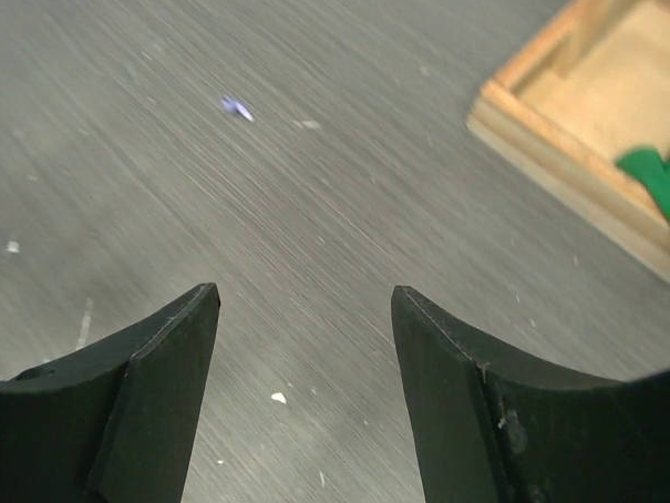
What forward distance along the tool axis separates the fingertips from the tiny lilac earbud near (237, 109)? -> 281 mm
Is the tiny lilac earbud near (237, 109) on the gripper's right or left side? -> left
